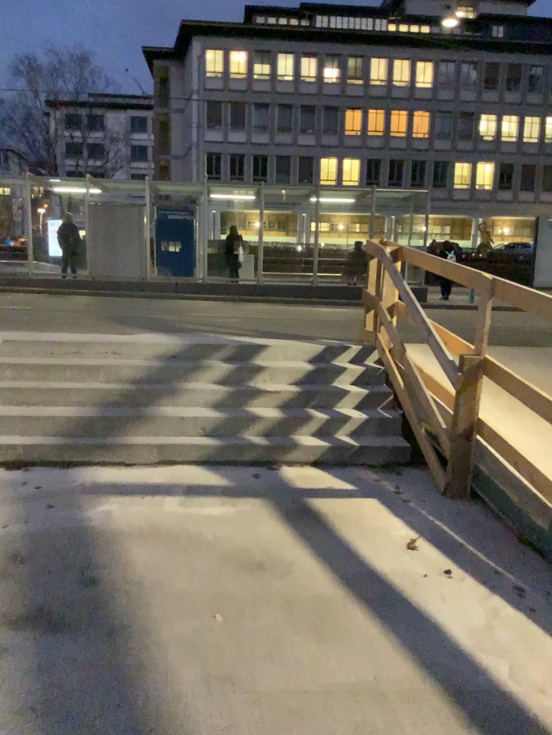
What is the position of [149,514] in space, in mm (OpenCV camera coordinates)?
(-786, 917, 3802)

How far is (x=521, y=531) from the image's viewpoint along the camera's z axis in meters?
3.59

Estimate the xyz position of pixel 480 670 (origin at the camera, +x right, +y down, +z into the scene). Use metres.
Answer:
(0.79, 1.16, 2.36)

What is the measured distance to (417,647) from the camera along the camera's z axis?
8.19 feet

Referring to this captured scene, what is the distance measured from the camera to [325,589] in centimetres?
296

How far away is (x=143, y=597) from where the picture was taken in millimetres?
2802

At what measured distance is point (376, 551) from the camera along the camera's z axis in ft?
11.2

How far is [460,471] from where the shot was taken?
4.18 m

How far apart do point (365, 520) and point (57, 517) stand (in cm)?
189

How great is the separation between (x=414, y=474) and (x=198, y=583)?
232 cm

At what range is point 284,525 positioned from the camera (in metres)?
3.71

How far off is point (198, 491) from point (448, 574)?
5.96 feet

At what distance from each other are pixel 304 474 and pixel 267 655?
2.32 meters

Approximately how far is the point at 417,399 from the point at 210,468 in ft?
5.69

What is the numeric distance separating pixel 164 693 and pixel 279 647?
1.67ft

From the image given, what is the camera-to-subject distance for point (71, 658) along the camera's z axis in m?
2.35

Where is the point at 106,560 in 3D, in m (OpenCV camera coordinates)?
(-0.88, 1.00, 3.16)

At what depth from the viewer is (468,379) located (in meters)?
4.02
